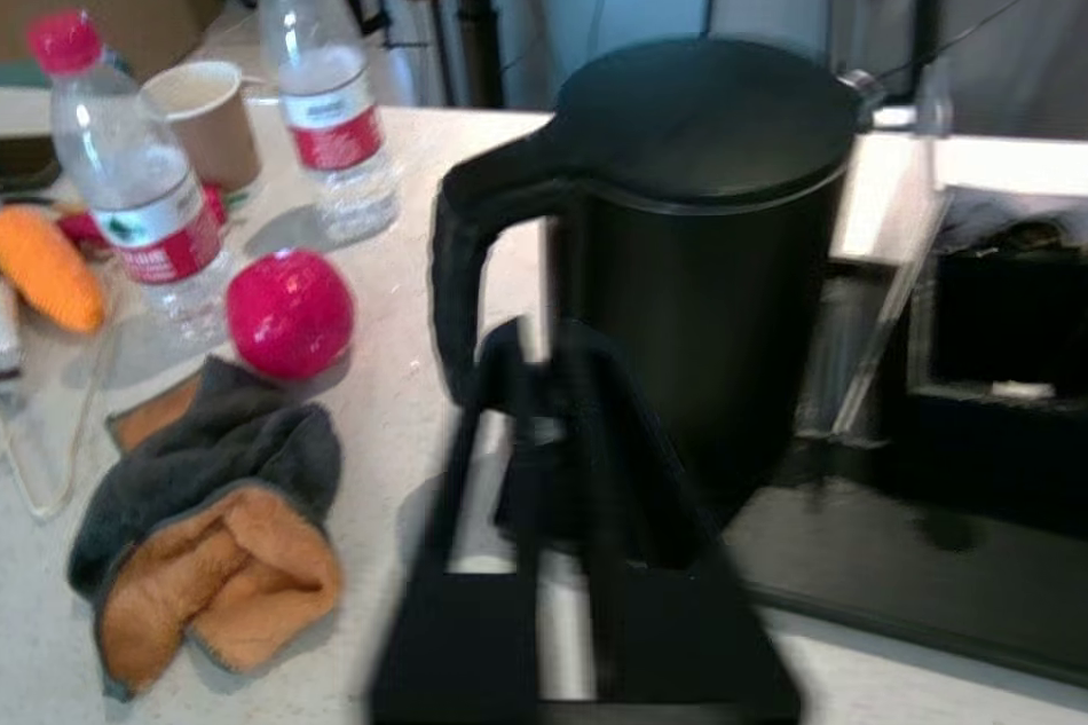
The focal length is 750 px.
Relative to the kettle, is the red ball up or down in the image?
Down.
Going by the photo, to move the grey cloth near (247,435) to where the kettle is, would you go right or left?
Right.
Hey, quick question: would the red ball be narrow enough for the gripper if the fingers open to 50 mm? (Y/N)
N.
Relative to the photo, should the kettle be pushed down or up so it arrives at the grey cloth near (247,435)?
Down.
